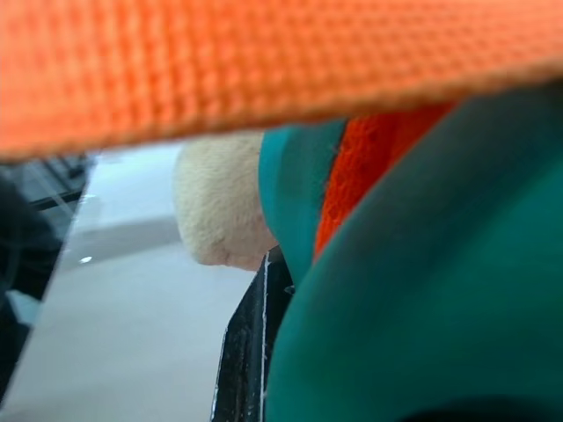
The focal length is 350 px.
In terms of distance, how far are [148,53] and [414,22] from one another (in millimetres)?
35

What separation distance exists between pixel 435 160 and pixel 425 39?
0.017 meters

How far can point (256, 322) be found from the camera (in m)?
0.066

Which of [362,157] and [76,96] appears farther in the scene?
[362,157]

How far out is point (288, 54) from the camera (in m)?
0.042

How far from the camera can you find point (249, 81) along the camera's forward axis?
0.040 m

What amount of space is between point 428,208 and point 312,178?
0.073 feet

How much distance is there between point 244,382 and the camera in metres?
0.061

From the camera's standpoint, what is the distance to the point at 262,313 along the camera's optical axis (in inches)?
2.62

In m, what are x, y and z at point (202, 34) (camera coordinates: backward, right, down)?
(-0.041, -0.009, -0.021)

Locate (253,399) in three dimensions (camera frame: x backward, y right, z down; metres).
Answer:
(-0.058, -0.004, 0.032)

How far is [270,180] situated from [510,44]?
50 mm

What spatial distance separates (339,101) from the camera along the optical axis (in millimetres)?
42

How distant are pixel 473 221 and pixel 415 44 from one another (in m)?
0.027

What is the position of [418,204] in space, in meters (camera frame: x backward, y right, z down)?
(-0.054, 0.022, -0.001)

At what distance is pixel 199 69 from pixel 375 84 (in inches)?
0.85

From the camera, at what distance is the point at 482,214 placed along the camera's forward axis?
0.168 feet

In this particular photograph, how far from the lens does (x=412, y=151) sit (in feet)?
0.176

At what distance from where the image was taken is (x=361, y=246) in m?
0.059
